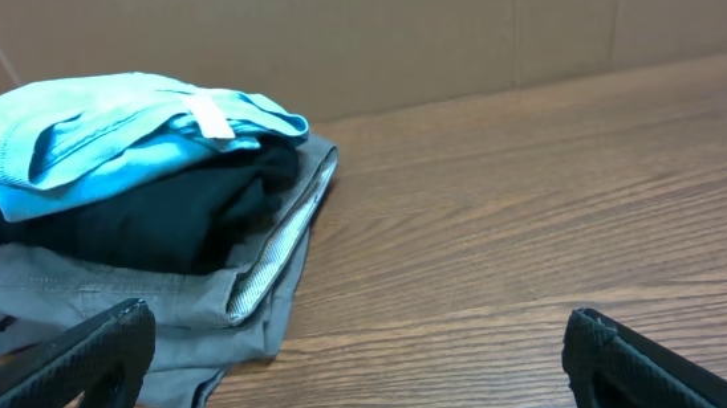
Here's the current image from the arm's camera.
**Suppose a robot drags the blue garment at pixel (73, 138) a little to the right. Relative to the image, is that toward the centre or away from the centre?**
toward the centre

**In normalised coordinates running from -1 at the left edge to +1 at the right edge, is the dark fabric at pixel (165, 228)'s horizontal coordinate negative or positive?**
negative

